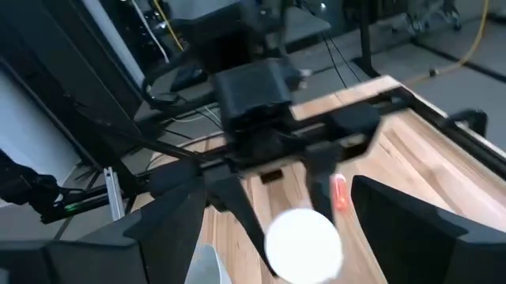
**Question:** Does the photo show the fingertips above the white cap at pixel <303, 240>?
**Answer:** Yep.

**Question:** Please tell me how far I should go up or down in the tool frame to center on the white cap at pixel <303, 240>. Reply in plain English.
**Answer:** The gripper's vertical error to the white cap at pixel <303, 240>, expressed in its own frame, is 55 millimetres down.

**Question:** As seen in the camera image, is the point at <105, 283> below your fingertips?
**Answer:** Yep.

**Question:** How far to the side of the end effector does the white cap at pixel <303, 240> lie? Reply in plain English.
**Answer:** The sideways correction needed to align the end effector with the white cap at pixel <303, 240> is 16 millimetres to the right.

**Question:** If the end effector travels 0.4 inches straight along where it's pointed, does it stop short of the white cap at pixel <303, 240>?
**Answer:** yep

